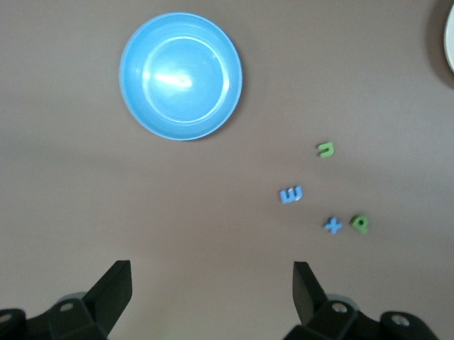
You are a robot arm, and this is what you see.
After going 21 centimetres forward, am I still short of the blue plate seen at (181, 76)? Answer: Yes
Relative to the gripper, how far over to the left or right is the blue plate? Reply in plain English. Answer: The side-to-side move that centers the gripper on the blue plate is 7.0 centimetres to the left.
